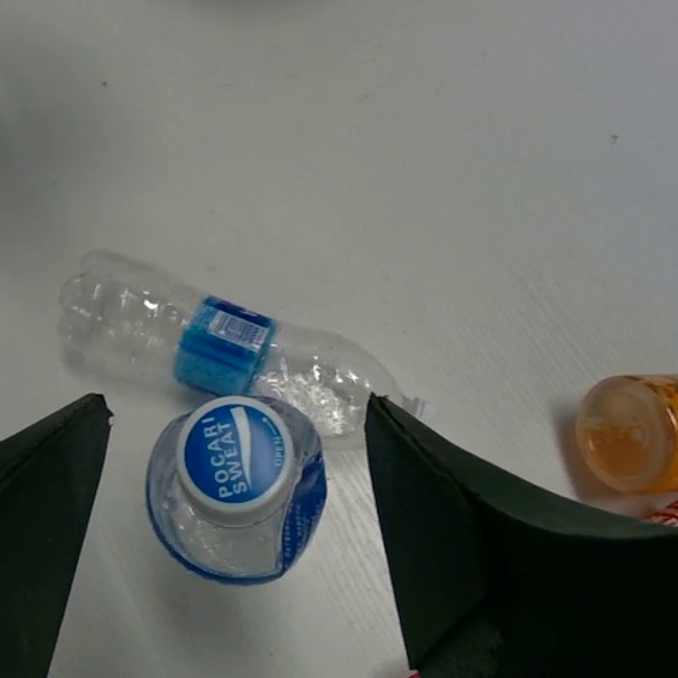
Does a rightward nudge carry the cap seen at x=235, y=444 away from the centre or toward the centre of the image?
Toward the centre
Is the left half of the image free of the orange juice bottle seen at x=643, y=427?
Yes
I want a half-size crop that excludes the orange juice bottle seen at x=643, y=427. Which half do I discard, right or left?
Right
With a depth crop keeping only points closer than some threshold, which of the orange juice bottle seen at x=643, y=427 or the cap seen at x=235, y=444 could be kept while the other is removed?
The cap
